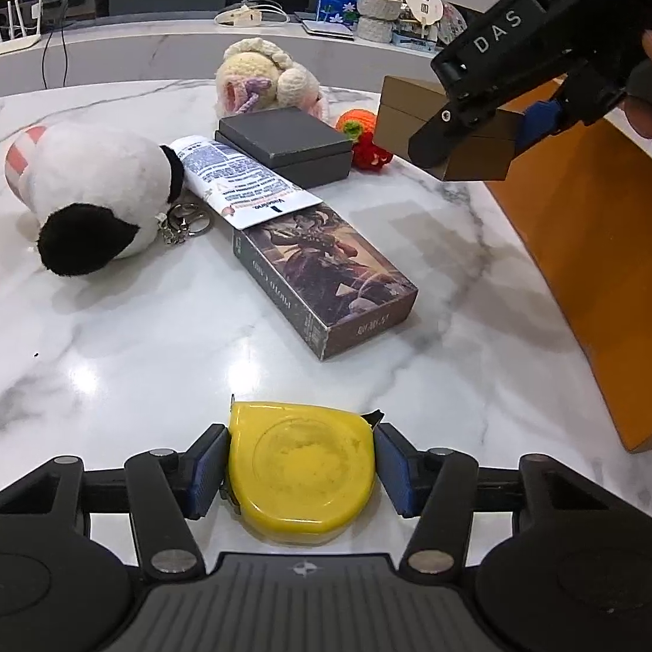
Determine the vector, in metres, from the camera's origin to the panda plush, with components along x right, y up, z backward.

(-0.098, 0.060, -0.180)

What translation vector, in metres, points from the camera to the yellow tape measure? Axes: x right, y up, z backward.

(-0.001, -0.043, -0.132)

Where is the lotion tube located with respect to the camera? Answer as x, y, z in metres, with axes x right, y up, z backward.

(-0.037, 0.083, -0.239)

